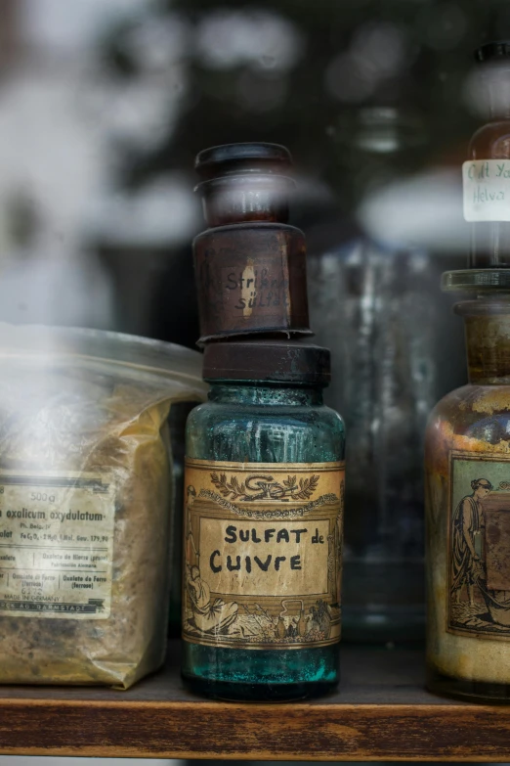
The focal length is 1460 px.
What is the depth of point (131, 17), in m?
0.724
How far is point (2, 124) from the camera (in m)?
0.704
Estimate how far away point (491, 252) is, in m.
0.617
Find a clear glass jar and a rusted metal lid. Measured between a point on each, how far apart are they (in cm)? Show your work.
Clear glass jar: pixel (262, 442), depth ≈ 57.2 cm
Rusted metal lid: pixel (268, 362), depth ≈ 57.5 cm
Difference across the image ≈ 3.1 cm
Depth difference = 57.5 − 57.2 = 0.3 cm
Total distance = √(difference across the image² + depth difference²) = √(3.1² + 0.3²) = 3.1 cm
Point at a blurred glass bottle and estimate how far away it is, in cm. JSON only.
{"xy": [379, 385], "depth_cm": 70.8}
